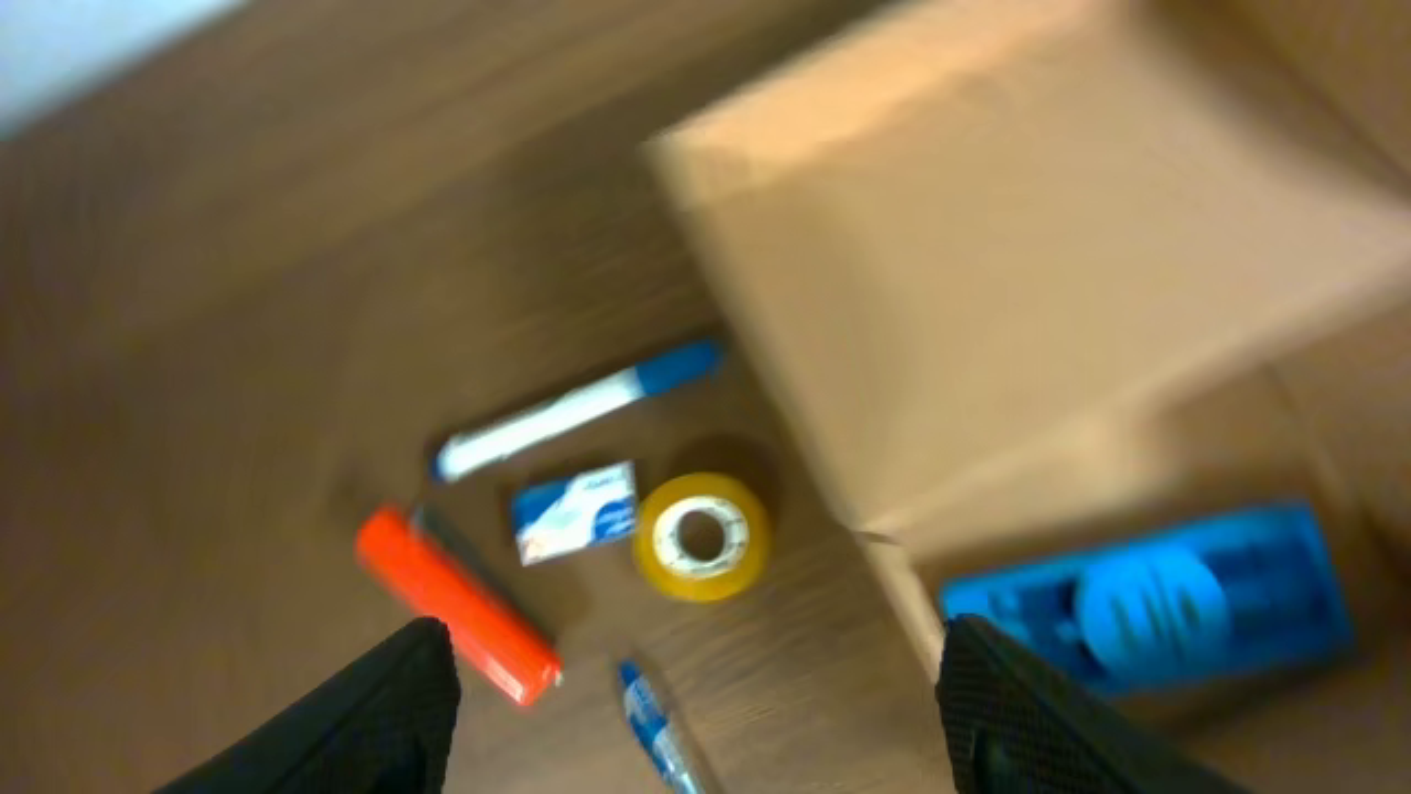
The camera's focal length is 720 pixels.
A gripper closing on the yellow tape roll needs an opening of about 5.8 cm.
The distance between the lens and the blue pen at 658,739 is 31.2 cm.
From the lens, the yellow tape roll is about 30.6 cm away.
